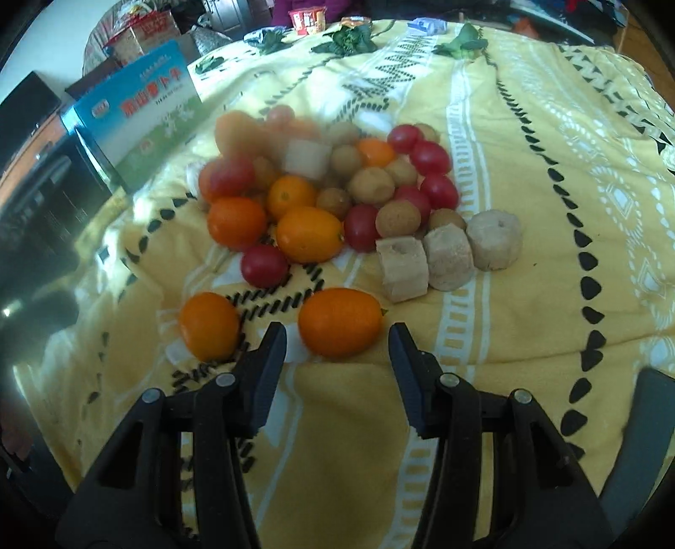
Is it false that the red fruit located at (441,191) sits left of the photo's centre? yes
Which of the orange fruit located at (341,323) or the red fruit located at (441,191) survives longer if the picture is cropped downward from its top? the orange fruit
